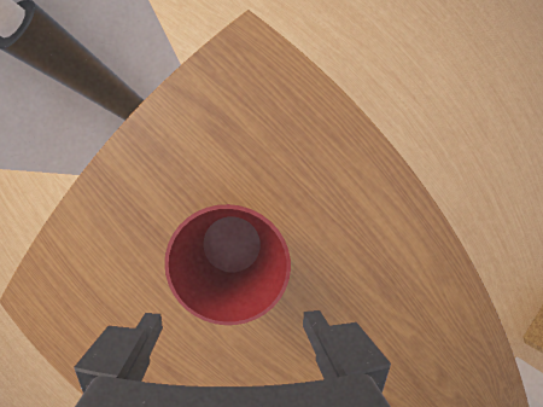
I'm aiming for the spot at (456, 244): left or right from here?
right

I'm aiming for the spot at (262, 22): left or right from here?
right

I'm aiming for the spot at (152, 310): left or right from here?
left

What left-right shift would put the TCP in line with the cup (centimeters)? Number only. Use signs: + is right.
-0.6

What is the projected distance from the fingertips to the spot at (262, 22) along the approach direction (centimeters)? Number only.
14.8

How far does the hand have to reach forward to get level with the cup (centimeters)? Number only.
13.4

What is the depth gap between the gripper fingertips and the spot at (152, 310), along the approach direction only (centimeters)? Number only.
13.8

